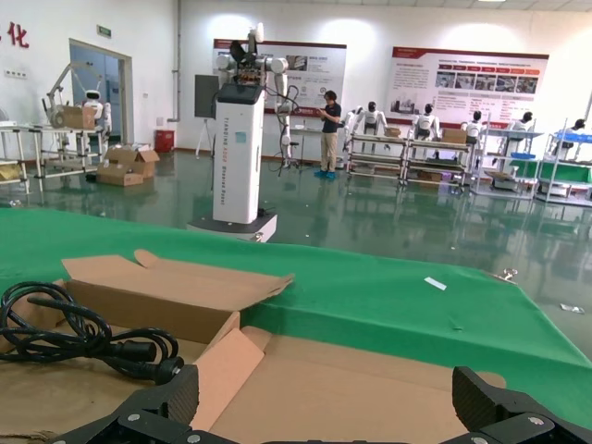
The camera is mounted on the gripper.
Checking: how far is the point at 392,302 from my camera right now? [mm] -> 590 mm
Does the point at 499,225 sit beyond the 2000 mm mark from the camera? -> Yes
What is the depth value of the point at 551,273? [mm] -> 2917 mm
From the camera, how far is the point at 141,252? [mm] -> 694 mm
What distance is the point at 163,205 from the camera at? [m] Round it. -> 3.94 m
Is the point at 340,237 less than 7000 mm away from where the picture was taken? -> Yes
